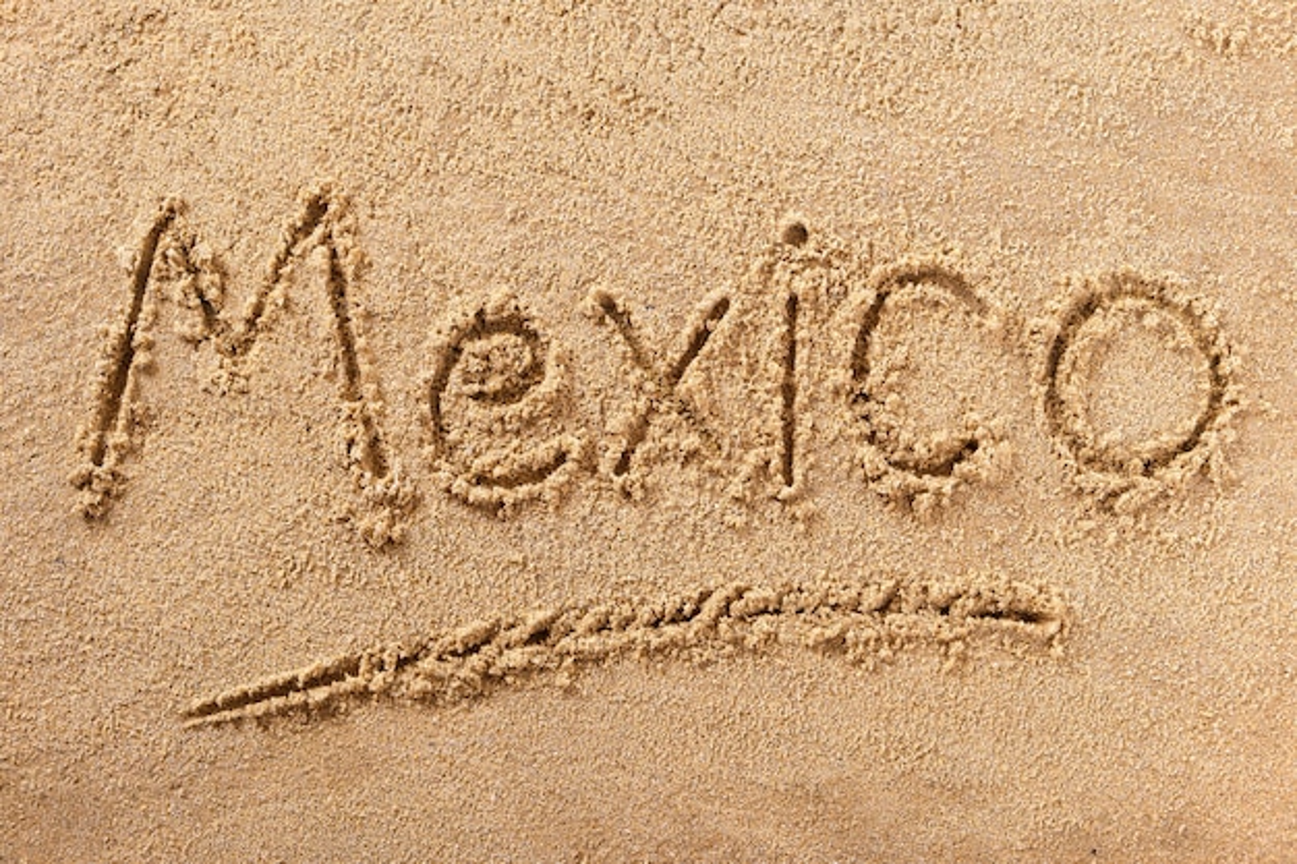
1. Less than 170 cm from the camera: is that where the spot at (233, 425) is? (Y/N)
Y
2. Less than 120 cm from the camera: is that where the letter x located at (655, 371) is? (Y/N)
Y
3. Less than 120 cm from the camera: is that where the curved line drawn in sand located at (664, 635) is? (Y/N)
Y
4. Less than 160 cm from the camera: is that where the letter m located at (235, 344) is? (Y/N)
Y
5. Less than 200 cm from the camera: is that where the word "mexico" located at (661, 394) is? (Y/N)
Y
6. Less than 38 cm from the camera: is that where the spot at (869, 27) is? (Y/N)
N
